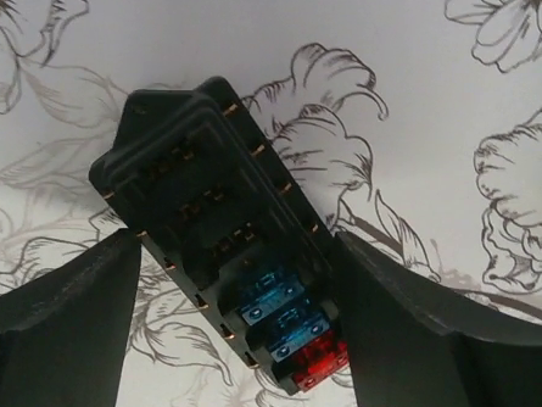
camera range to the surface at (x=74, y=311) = 9 cm
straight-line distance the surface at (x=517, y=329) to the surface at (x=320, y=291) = 8 cm
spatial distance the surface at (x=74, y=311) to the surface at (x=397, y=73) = 12 cm
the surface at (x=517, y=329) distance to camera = 7 cm
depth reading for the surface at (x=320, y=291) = 15 cm
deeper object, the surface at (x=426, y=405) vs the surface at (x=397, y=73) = the surface at (x=397, y=73)
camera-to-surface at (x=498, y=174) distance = 18 cm
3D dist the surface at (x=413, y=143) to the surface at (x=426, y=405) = 11 cm
